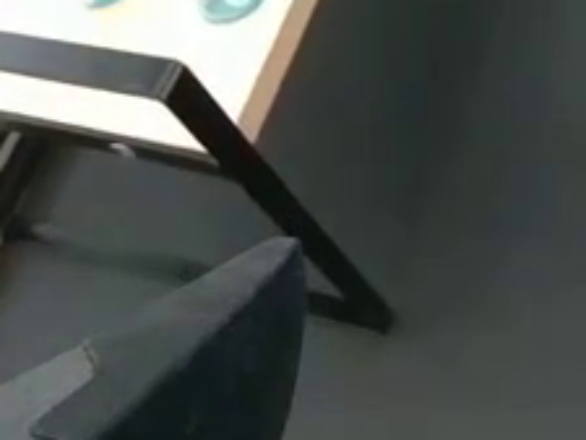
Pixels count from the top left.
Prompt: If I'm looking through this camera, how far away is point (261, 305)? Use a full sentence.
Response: The depth at point (261, 305) is 0.094 meters.

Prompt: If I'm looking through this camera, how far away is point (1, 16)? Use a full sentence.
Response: The depth at point (1, 16) is 0.276 meters.

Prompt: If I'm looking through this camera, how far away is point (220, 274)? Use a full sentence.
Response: The depth at point (220, 274) is 0.099 meters.

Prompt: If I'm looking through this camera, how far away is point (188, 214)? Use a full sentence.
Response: The depth at point (188, 214) is 0.405 meters.

